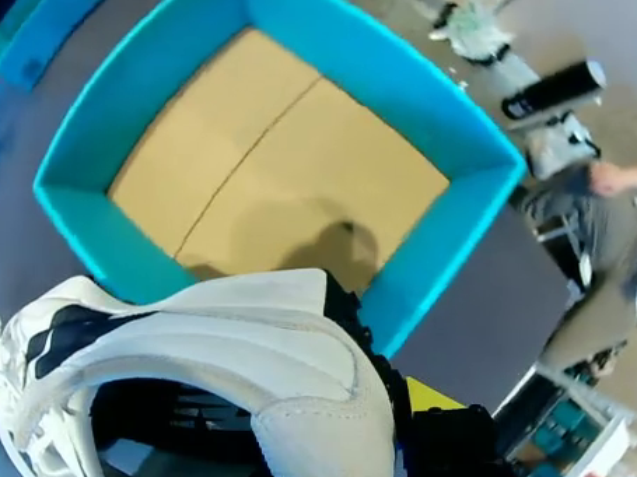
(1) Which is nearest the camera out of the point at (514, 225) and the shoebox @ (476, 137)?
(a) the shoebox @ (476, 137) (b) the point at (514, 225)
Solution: a
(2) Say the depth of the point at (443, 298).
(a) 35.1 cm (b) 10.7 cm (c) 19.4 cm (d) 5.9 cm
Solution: a
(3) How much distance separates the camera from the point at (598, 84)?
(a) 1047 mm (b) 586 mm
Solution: b
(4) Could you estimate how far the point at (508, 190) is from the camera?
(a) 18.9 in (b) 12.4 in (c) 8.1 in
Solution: c
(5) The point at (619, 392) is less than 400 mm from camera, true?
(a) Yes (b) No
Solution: b
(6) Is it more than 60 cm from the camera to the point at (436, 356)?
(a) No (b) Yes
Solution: a
